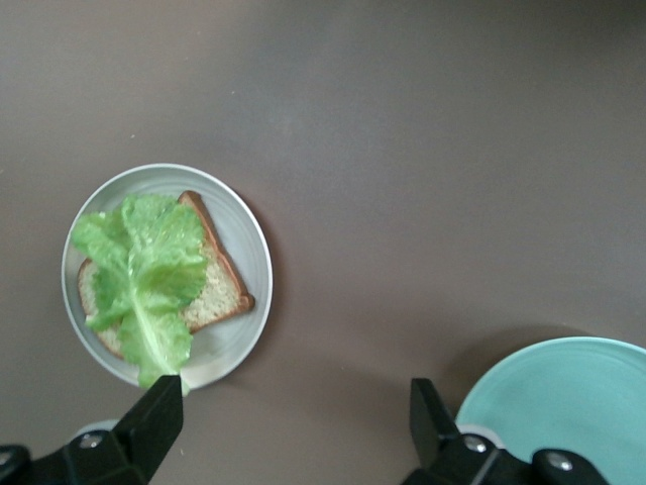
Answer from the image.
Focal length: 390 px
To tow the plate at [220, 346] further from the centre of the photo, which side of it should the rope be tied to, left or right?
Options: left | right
left
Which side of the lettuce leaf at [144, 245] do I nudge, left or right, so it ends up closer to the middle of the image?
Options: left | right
left
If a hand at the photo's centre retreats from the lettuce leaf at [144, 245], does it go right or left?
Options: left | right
right
